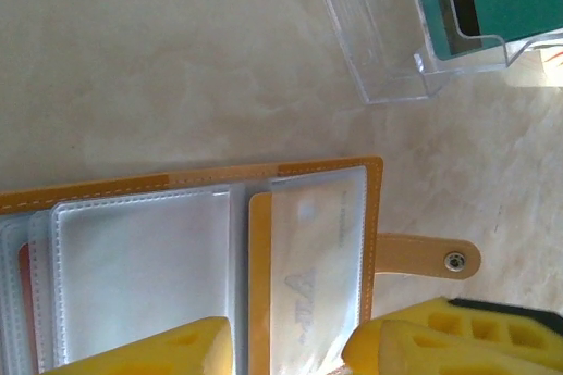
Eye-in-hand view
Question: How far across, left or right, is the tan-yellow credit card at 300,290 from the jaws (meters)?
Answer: 0.002 m left

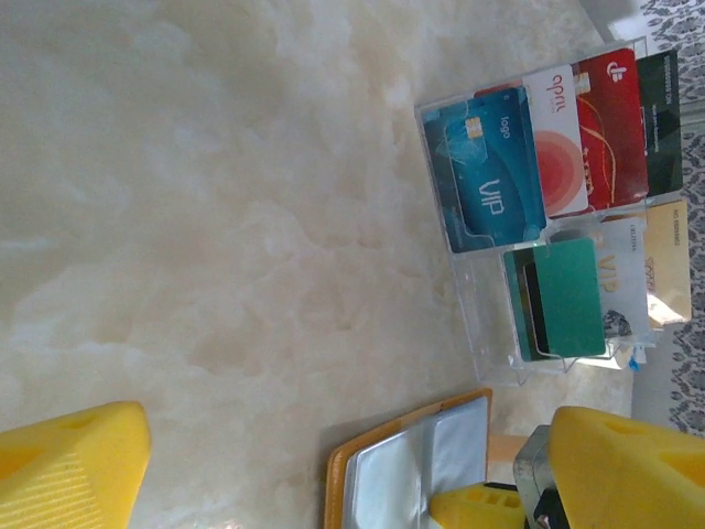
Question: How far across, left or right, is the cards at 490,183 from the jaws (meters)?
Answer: 0.085 m right

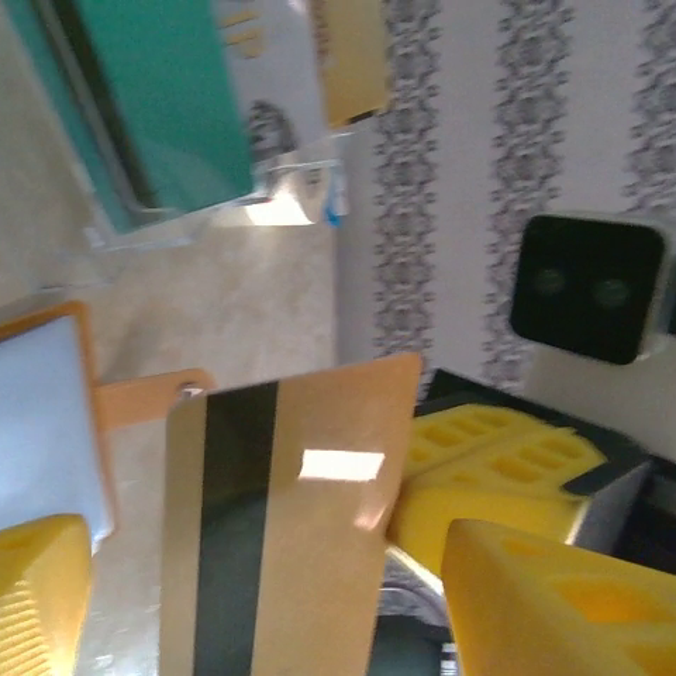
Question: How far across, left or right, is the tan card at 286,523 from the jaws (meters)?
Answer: 0.003 m right

